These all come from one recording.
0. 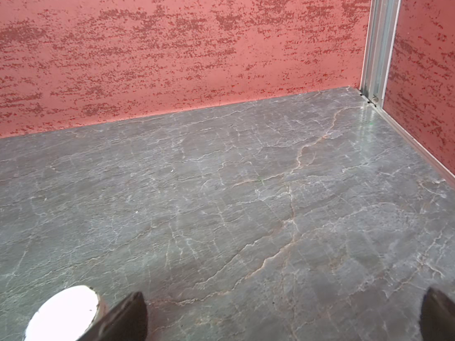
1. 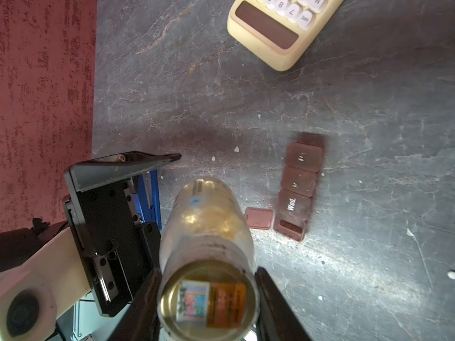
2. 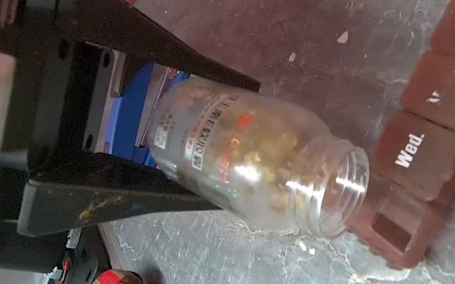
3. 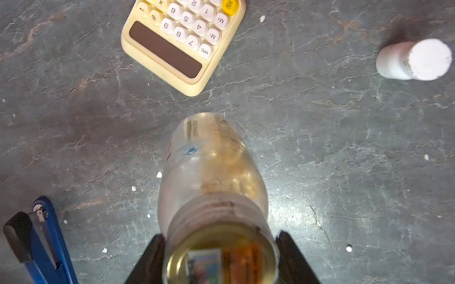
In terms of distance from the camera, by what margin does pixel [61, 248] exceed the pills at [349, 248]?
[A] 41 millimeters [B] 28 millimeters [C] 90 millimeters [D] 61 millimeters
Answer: [C]
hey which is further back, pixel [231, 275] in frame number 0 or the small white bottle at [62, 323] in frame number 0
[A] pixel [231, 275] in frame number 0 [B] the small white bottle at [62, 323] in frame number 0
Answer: [A]
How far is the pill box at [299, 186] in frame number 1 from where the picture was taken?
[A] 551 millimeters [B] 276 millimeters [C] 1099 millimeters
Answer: [B]
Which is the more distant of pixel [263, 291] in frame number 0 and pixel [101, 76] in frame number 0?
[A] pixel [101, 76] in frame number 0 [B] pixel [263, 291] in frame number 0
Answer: [A]
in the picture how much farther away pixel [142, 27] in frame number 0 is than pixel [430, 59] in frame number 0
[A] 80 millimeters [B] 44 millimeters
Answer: [A]
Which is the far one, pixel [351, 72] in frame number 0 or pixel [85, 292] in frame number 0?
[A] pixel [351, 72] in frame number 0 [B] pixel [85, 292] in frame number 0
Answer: [A]
